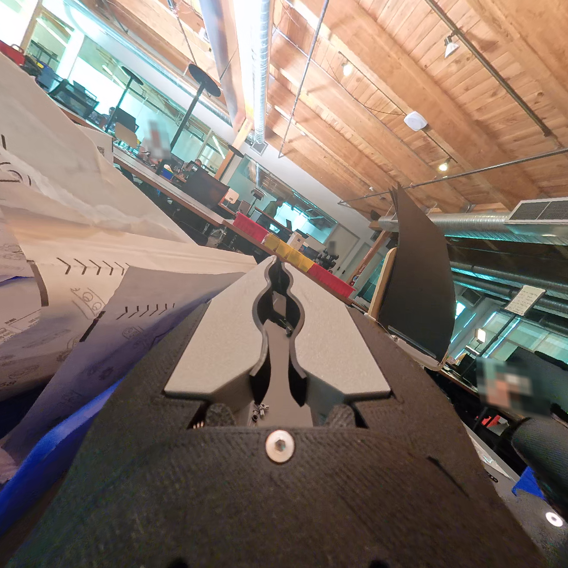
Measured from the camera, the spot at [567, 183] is 3.00 meters away.
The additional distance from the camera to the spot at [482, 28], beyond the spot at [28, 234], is 2.07 meters.
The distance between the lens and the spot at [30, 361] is 0.12 meters.
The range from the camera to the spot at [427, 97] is 2.90 meters.
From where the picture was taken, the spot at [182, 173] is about 4.04 meters away.
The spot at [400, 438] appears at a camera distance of 0.06 meters.
